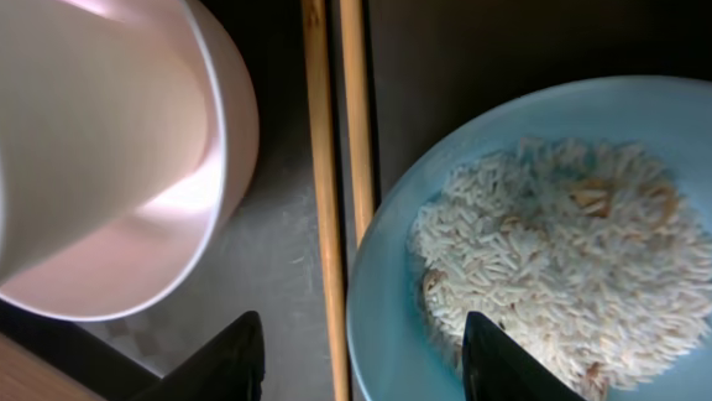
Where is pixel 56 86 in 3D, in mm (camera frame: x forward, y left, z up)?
(84, 63, 24)

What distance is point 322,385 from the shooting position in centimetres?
17.4

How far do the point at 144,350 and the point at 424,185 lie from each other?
15.5 cm

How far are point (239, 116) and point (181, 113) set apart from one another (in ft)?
0.07

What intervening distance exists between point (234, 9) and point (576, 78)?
11.9cm

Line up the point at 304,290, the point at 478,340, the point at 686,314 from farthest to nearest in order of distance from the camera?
1. the point at 304,290
2. the point at 686,314
3. the point at 478,340

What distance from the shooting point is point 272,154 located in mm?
153

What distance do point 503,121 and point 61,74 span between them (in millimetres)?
112

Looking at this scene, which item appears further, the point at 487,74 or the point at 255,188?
the point at 255,188

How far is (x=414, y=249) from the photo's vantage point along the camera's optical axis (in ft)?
0.46

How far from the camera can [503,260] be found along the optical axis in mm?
130

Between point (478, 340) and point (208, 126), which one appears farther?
point (208, 126)

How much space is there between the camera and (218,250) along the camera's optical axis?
0.17 metres

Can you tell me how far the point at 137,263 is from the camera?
14.8 centimetres

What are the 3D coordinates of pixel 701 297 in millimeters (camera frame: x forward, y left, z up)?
(126, -110, -31)

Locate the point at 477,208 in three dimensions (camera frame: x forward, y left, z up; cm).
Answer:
(13.3, -4.1, -0.3)

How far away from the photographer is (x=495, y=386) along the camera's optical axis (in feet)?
0.23

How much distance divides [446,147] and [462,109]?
0.073ft

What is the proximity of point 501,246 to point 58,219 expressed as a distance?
0.12m

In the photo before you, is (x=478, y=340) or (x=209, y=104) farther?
(x=209, y=104)

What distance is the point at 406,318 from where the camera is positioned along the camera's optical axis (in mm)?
139

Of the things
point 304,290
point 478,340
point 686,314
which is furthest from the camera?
point 304,290

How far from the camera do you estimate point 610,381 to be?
132 millimetres
